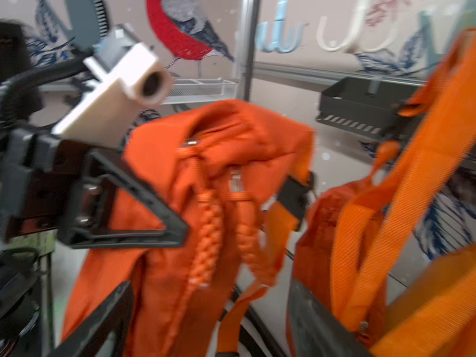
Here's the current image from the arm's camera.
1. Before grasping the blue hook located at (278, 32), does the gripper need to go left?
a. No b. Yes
a
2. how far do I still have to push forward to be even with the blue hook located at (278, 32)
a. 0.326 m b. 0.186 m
a
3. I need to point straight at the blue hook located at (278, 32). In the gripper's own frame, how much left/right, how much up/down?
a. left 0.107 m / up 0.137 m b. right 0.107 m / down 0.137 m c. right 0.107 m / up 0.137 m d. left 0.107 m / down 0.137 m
c
